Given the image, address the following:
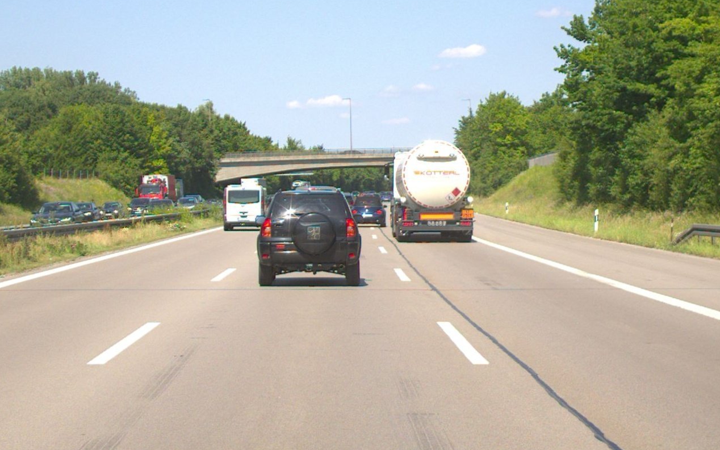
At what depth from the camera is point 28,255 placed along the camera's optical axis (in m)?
42.8

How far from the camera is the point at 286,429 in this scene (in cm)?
1288

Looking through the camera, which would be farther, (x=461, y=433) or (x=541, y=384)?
(x=541, y=384)

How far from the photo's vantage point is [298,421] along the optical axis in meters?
13.2

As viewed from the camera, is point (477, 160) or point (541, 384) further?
point (477, 160)

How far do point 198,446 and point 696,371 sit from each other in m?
6.59

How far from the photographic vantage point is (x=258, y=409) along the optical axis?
1406 centimetres

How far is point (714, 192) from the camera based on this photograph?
73.7 m

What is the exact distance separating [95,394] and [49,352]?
420cm

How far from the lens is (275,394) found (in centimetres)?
1505

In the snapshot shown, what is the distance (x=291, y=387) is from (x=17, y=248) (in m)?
27.7

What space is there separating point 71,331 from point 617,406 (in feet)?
30.4

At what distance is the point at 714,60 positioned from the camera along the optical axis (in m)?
73.5

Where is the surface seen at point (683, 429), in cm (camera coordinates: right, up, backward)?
(216, -136, -1303)

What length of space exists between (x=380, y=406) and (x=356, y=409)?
323 mm

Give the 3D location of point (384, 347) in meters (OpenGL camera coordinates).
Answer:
(0.24, -1.23, -19.56)

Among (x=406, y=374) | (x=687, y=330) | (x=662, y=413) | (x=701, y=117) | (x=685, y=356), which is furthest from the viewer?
(x=701, y=117)

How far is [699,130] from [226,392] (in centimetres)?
6659

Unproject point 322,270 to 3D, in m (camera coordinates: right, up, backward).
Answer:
(-0.62, -0.75, -32.07)

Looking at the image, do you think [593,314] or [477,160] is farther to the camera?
[477,160]

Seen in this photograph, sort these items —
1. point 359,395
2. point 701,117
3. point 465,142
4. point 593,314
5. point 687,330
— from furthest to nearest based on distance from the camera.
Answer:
1. point 701,117
2. point 465,142
3. point 593,314
4. point 687,330
5. point 359,395

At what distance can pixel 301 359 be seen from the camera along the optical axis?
18.4 meters

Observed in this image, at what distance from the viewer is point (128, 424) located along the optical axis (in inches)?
518
